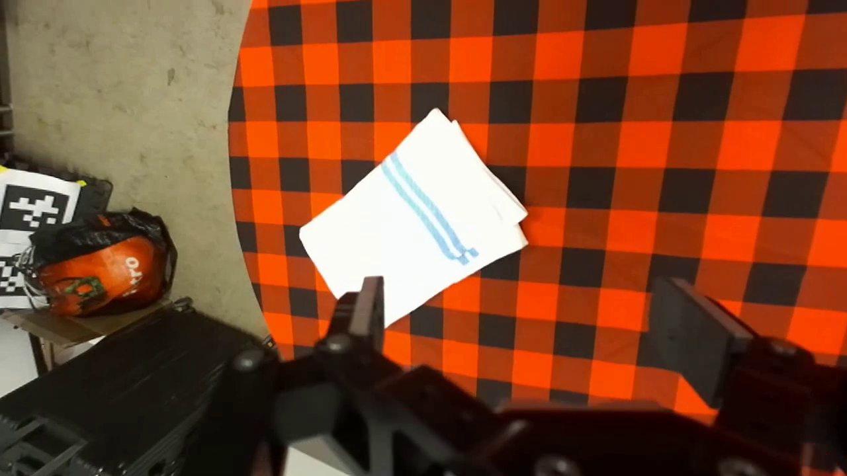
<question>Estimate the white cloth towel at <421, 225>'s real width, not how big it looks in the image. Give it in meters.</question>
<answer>about 0.150 m</answer>
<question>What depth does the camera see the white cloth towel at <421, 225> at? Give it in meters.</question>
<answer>about 0.521 m</answer>
